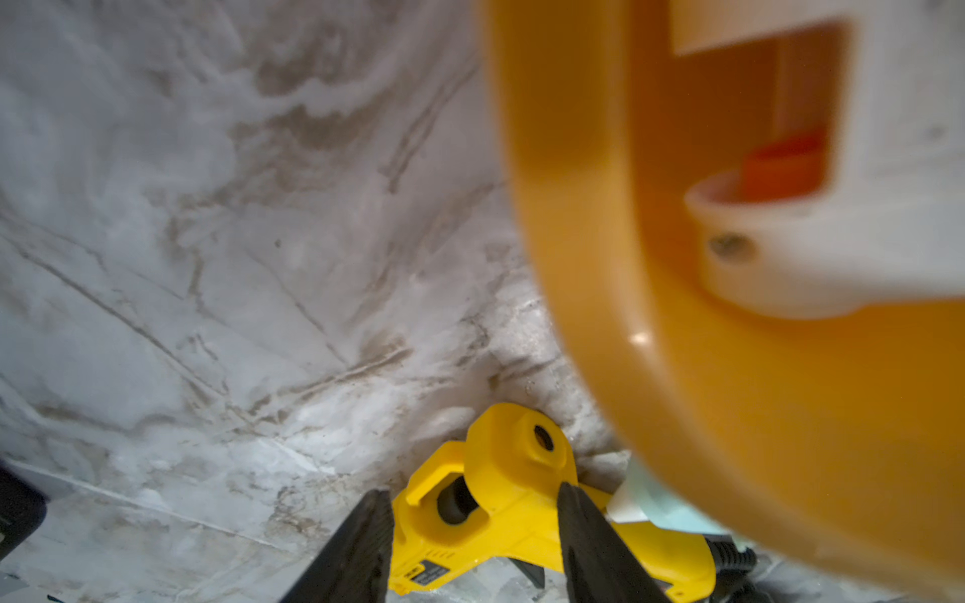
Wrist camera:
With respect to the gripper tips, the lateral displacement of the yellow glue gun @ (487, 470) is 3 millimeters to the right.
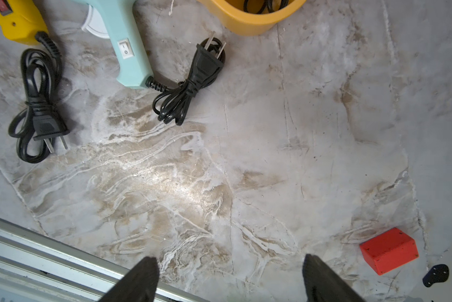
With respect to the gripper tips, the lateral displacement of the yellow glue gun @ (18, 15) is 192 millimeters to the left.
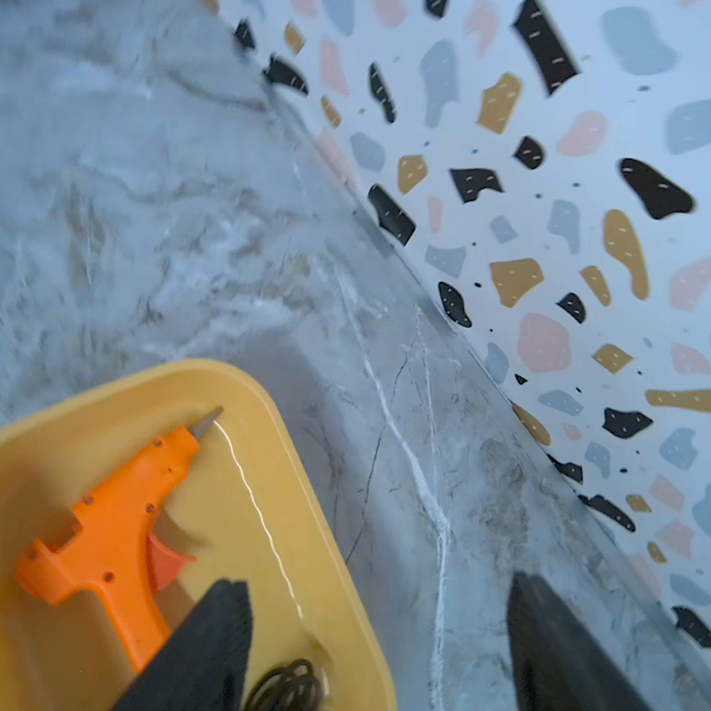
With respect to the gripper tips, the lateral displacement of the gun @ (111, 560) is 142 millimeters to the left.
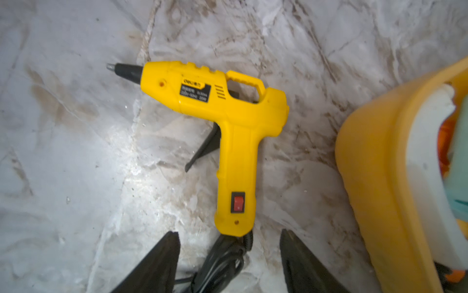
With respect to the gripper tips, the lateral displacement of the yellow glue gun @ (190, 88) is 28 millimeters to the left.
